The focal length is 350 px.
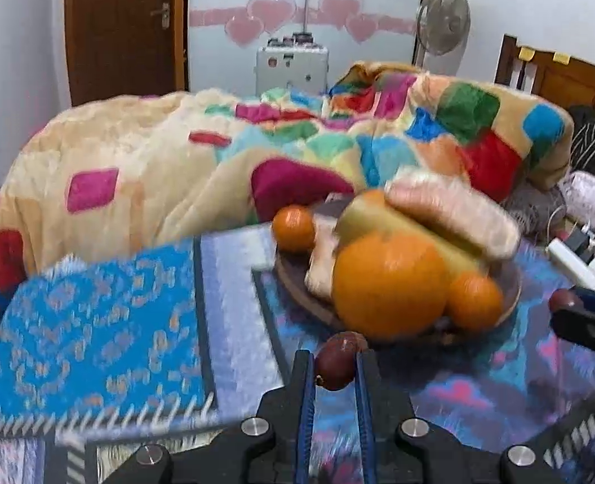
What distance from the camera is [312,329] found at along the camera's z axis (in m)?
0.221

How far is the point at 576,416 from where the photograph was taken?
0.142 m

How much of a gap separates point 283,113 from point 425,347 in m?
0.845

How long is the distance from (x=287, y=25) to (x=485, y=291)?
2044 mm

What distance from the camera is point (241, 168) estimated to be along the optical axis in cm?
47.2

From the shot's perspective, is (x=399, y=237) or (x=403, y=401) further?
(x=399, y=237)

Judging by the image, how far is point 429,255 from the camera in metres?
0.169

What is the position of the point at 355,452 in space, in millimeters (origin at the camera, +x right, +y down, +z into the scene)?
(27, 105, 149)

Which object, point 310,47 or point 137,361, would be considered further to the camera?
point 310,47

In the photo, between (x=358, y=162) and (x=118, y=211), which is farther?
(x=358, y=162)

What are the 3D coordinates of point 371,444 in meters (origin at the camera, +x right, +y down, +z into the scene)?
(0.017, 0.047, 0.070)

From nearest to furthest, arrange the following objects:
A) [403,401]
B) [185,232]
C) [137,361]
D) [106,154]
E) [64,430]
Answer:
[403,401], [64,430], [137,361], [185,232], [106,154]

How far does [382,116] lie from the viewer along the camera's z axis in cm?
88.0

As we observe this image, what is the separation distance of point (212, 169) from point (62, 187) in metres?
0.267

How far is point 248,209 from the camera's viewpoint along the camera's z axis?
1.538 ft

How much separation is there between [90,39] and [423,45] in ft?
7.353

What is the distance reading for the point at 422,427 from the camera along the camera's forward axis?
0.071m

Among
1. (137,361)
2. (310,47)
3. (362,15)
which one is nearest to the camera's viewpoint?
(137,361)

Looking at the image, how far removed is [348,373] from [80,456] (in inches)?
6.40

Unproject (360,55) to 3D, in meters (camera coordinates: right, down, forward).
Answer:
(0.358, -1.177, 1.920)

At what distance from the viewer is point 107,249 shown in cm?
43.8

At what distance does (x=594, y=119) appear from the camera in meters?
0.824

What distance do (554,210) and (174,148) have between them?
81.6cm
